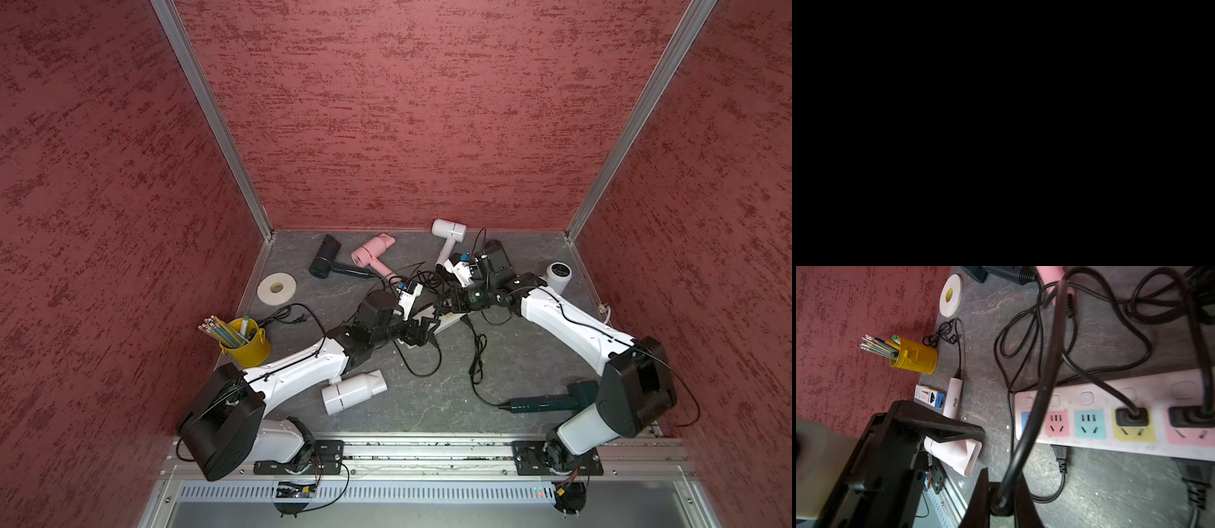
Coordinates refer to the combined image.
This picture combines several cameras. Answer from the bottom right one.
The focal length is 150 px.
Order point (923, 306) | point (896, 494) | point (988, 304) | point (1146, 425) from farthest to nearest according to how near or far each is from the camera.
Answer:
point (923, 306), point (988, 304), point (1146, 425), point (896, 494)

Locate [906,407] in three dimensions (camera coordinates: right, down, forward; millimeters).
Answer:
(-92, 11, 140)

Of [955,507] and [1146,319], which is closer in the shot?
[1146,319]

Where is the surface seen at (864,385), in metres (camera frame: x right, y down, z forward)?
(-0.510, -0.031, 0.540)

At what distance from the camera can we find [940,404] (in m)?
0.458

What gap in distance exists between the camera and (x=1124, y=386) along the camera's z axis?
0.556 ft

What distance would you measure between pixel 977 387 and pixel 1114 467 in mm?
298

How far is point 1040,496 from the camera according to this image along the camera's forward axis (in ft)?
0.824

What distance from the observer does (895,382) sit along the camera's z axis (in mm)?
606

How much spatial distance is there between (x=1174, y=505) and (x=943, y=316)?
0.650 metres

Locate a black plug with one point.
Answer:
(999, 502)

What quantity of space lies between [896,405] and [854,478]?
57mm

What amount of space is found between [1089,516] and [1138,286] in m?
0.288

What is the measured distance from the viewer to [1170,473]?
0.533ft

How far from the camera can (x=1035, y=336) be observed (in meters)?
0.278

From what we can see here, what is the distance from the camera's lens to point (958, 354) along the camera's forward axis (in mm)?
439

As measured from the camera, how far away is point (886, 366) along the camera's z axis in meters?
0.562

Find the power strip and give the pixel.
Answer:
[1108,398]

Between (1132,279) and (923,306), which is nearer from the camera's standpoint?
(1132,279)
